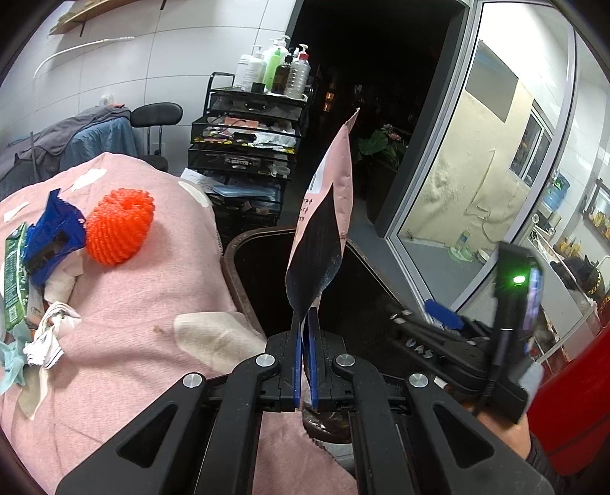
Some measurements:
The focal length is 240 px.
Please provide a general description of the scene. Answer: A gripper holds a pink packet above a dark bin beside a bed covered with a pink blanket, on which several small items lie. Behind them are a black rack topped with bottles, a dark doorway and a white tiled wall. On the right, a hand holds another gripper device with a green light near a glass door.
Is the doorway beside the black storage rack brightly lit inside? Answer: No, it is dark.
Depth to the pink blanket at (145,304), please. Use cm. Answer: around 13.8 centimetres
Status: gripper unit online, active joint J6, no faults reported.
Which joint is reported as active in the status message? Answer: Joint J6.
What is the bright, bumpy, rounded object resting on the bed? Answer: It is an orange ball with a spiky texture.
